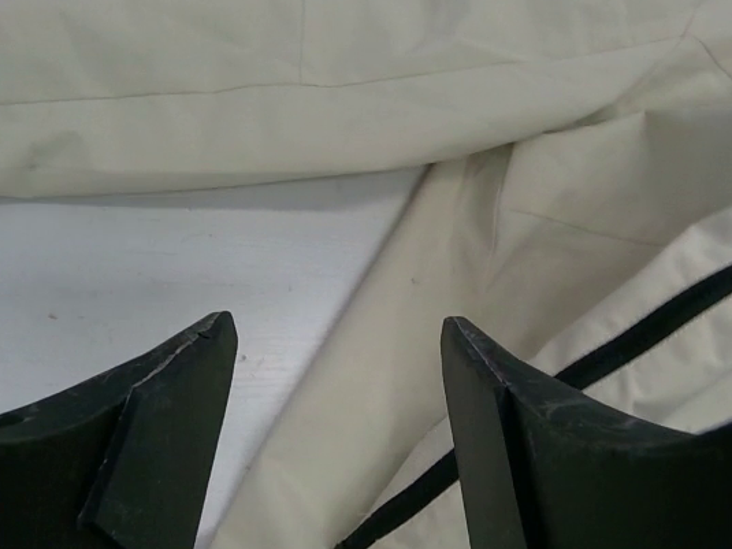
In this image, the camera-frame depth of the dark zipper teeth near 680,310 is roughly 22 centimetres.
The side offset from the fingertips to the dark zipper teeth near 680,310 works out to 14 centimetres right.
